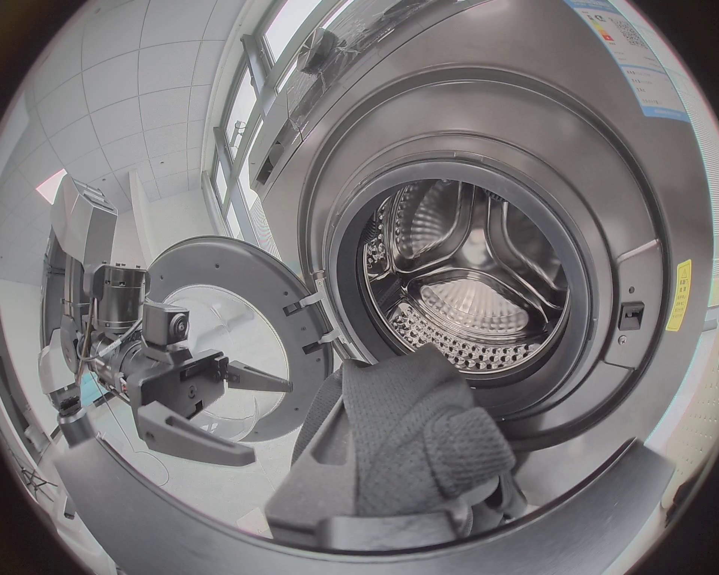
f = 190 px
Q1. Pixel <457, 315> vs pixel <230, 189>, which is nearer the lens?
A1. Pixel <457, 315> is closer.

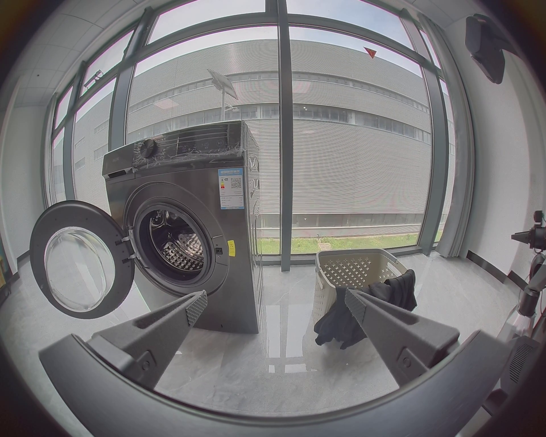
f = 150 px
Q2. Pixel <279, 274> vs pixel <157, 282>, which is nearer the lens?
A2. Pixel <157, 282> is closer.

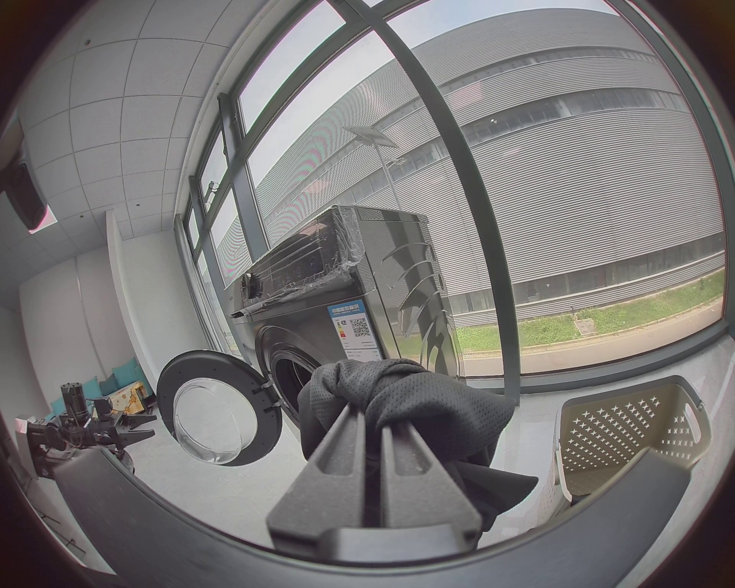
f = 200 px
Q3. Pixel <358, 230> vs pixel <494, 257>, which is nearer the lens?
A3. Pixel <358, 230> is closer.

